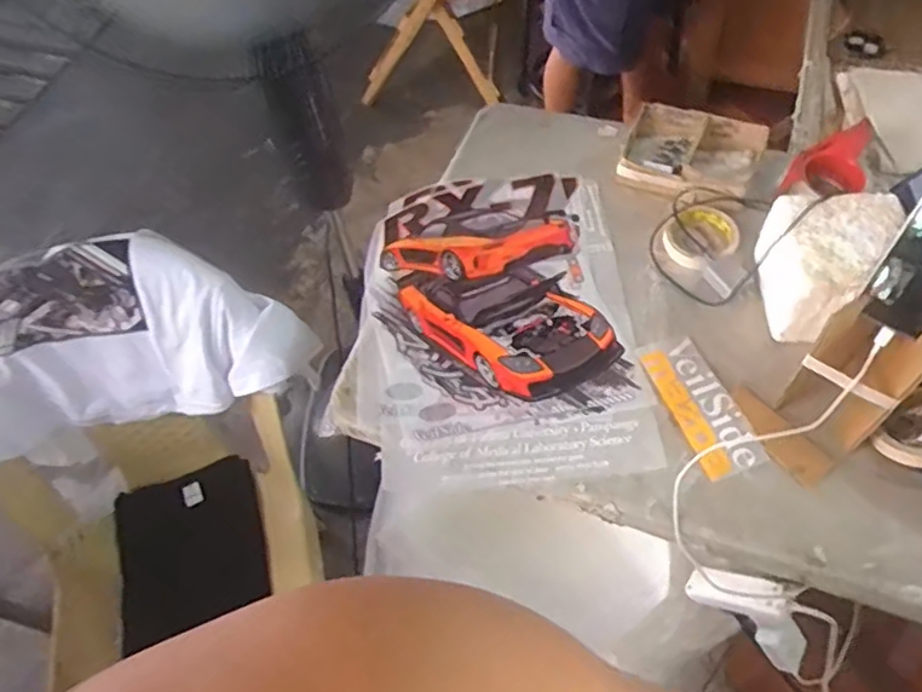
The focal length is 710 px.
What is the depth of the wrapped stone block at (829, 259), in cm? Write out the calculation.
Endpoints: (759, 233), (900, 232)
True size ≈ 17.0 cm
Size in pixels = √((900 - 759)² + (233 - 232)²) = 141 px
Distance from the camera = focal length · true size / size in pixels = 710 · 17.0 / 141 = 85.6 cm
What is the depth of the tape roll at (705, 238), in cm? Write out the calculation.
Endpoints: (661, 239), (740, 239)
True size ≈ 10.5 cm
Size in pixels = 740 - 661 = 79 px
Distance from the camera = focal length · true size / size in pixels = 710 · 10.5 / 79 = 94.4 cm
